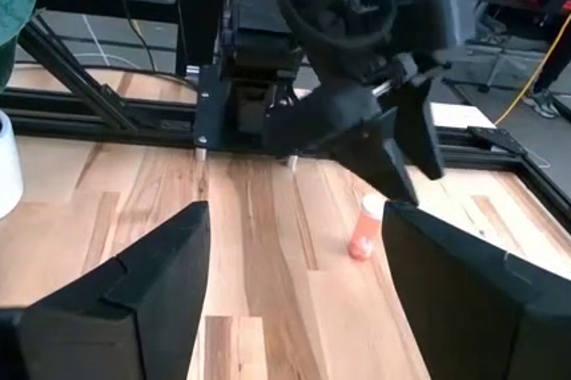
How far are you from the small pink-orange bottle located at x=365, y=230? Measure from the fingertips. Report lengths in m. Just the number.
0.298
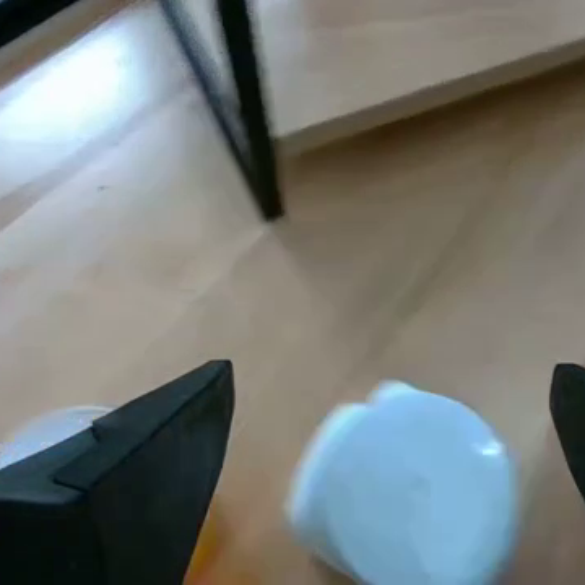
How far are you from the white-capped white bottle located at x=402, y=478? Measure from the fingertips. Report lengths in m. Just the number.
0.018
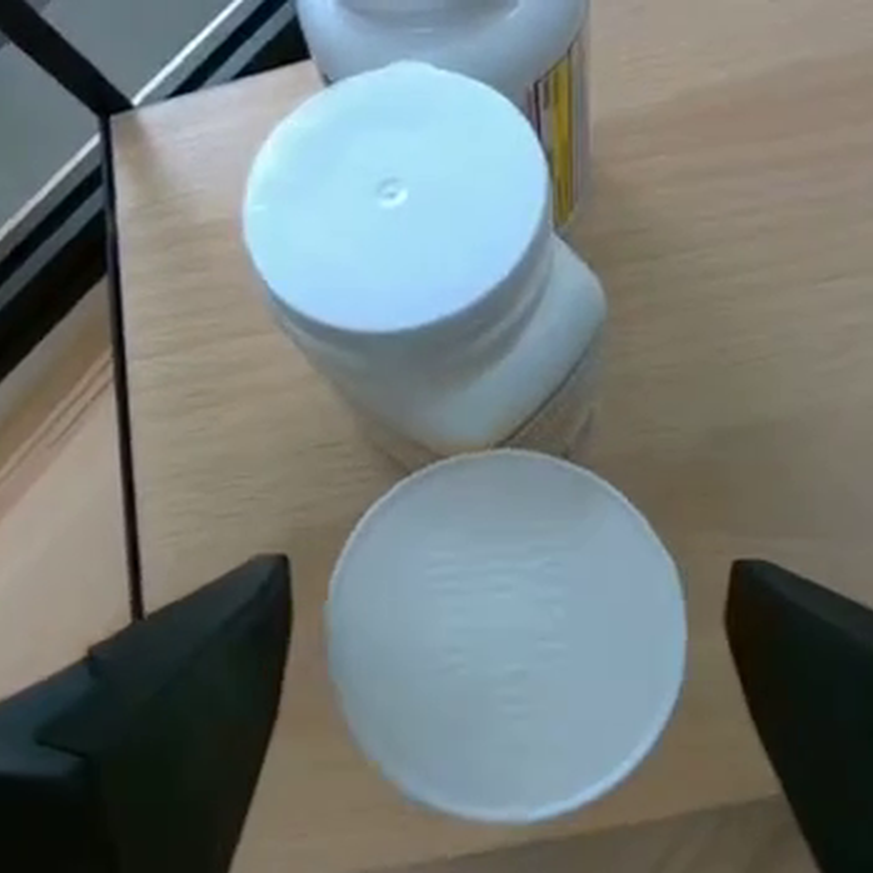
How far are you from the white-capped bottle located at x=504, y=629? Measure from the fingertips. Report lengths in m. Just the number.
0.011
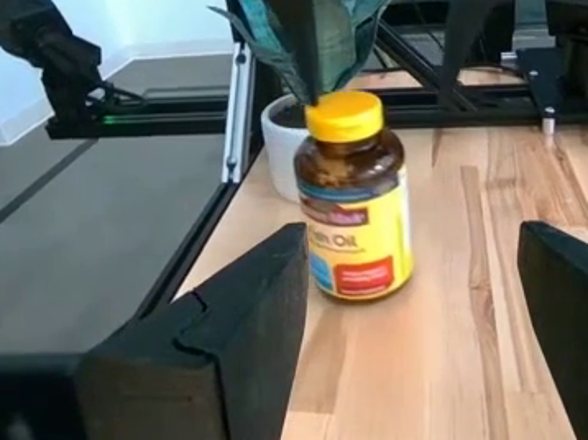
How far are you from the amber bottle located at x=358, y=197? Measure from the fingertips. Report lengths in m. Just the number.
0.212
